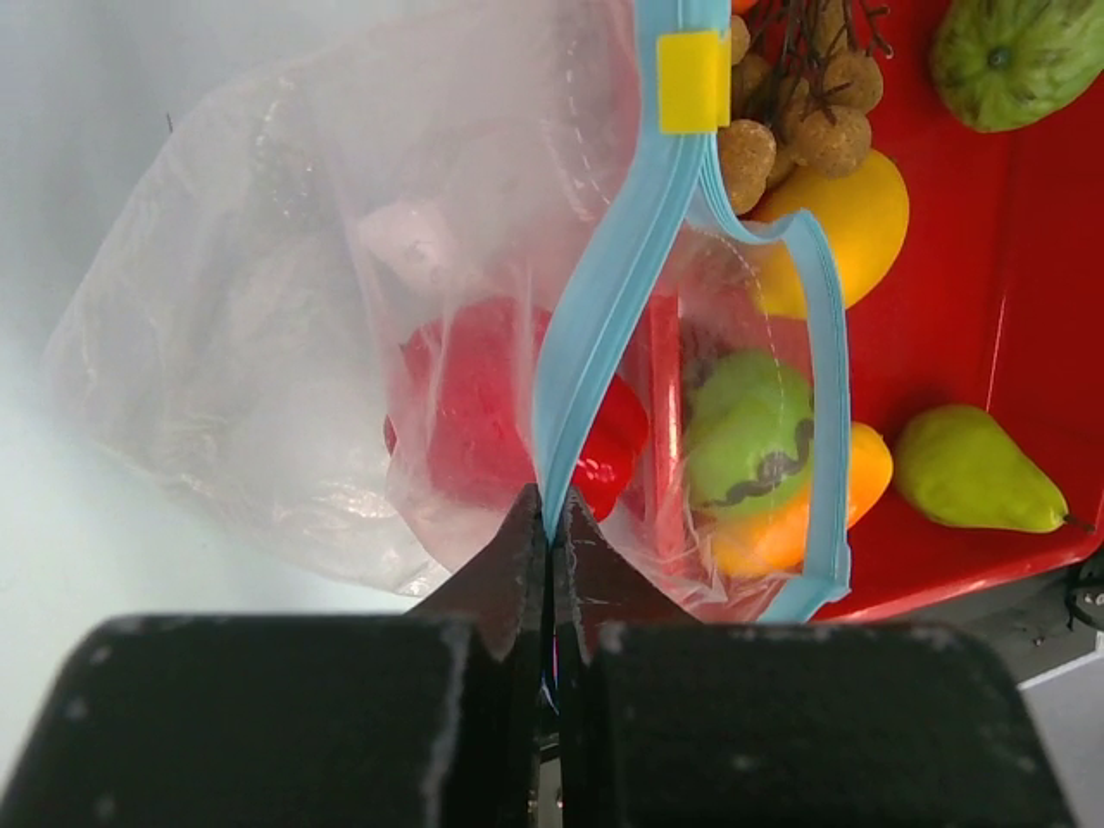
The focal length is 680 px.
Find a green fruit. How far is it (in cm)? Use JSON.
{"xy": [959, 470], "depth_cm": 37.1}
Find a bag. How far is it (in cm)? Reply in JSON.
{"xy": [351, 319], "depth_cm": 29.8}
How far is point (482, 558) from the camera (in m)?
0.101
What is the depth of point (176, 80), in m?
0.254
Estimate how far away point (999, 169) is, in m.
0.376
